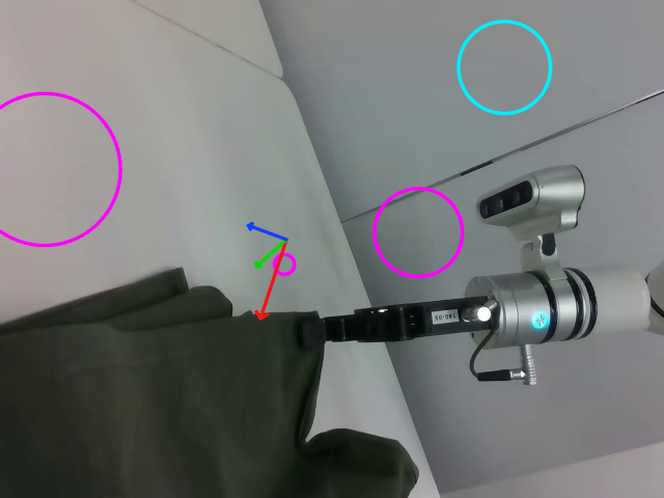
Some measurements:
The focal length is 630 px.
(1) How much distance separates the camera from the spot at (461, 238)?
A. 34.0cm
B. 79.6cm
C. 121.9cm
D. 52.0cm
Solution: B. 79.6cm
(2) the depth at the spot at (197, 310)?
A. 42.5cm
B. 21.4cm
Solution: A. 42.5cm
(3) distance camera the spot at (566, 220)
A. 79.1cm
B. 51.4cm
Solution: B. 51.4cm
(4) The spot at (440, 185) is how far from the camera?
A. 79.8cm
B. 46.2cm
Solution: A. 79.8cm
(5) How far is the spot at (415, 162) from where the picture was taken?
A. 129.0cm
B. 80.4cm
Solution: B. 80.4cm
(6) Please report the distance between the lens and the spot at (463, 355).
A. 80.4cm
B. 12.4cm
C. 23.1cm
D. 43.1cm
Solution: A. 80.4cm
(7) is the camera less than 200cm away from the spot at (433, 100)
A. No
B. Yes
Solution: B. Yes
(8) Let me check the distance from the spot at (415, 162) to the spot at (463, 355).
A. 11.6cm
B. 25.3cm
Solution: B. 25.3cm
